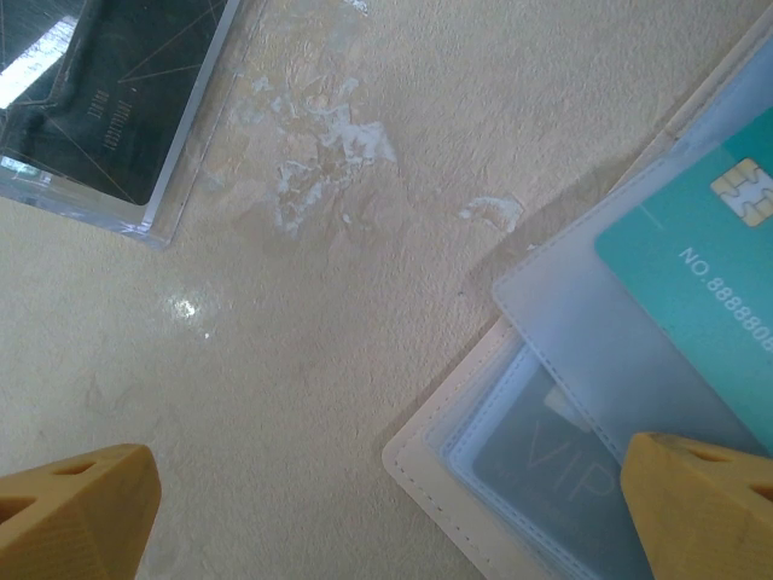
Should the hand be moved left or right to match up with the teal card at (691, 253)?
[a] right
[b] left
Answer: [a]
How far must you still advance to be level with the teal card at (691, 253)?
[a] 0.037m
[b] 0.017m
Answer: [b]
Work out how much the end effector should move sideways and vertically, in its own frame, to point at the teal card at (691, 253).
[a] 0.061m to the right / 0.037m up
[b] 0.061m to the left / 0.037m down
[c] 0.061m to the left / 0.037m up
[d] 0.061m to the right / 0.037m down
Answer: [a]
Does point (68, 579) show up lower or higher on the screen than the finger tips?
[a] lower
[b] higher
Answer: [a]
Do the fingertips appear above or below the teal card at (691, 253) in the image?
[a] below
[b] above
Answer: [a]
